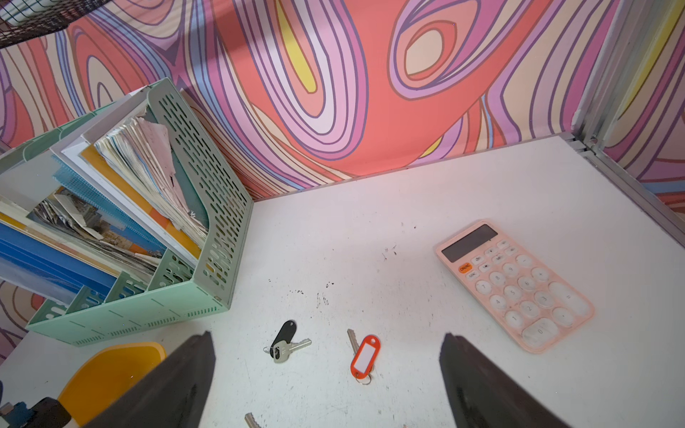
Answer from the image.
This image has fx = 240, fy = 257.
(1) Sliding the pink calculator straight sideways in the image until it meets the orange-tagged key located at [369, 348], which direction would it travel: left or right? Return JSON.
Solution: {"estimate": "left"}
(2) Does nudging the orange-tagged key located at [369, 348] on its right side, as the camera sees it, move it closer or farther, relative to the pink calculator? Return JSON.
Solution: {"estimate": "farther"}
